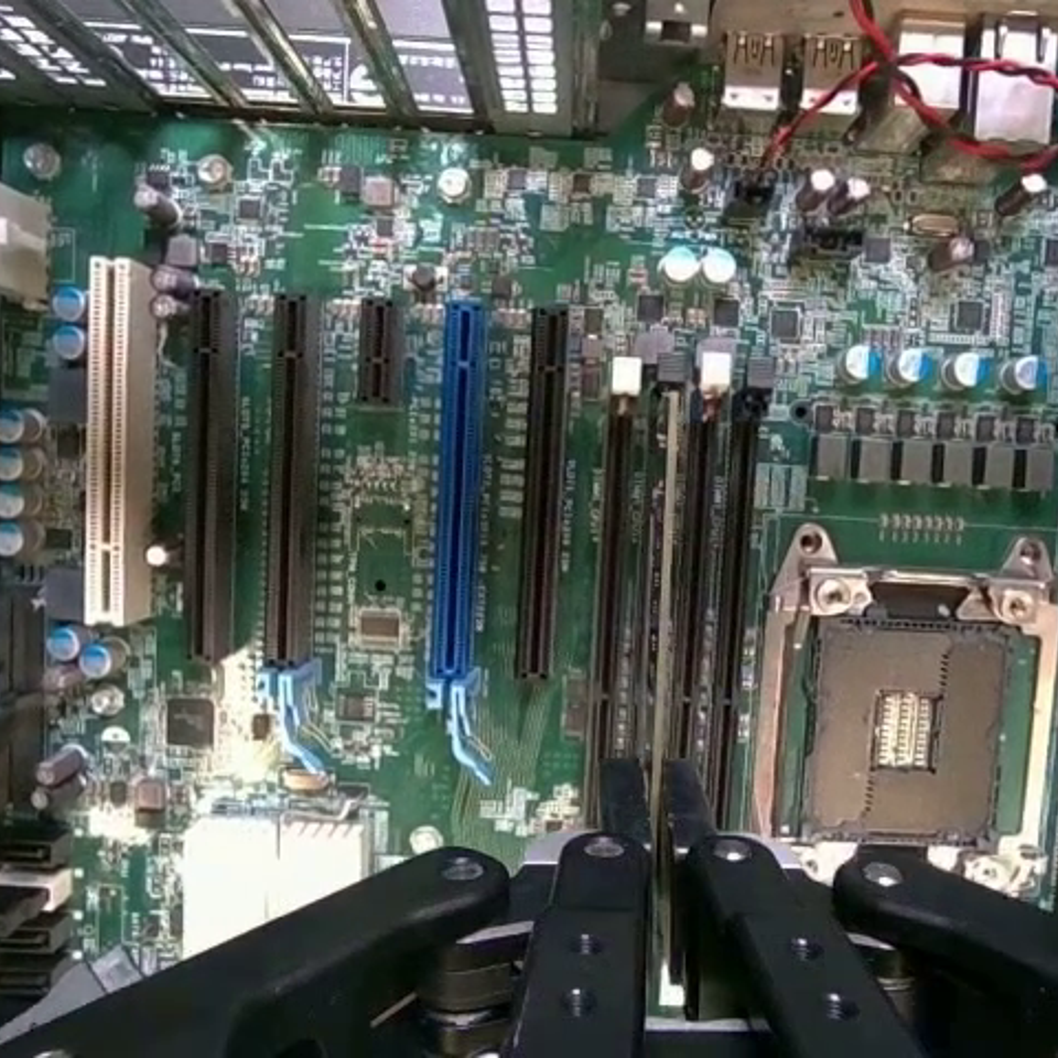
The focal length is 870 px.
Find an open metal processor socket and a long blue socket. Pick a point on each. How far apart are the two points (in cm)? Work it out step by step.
Open metal processor socket: pixel (907, 708), depth ≈ 21.9 cm
Long blue socket: pixel (459, 508), depth ≈ 20.6 cm
Offset in the image plane ≈ 12.2 cm
Depth offset = 21.9 - 20.6 = 1.3 cm
Distance = √(offset in the image plane² + depth offset²) = √(12.2² + 1.3²) = 12.3 cm
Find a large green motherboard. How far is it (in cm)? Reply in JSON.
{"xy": [382, 265], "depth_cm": 21.1}
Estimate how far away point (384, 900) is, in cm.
9.5
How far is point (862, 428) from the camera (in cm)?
21.4
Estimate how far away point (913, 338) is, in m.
0.214
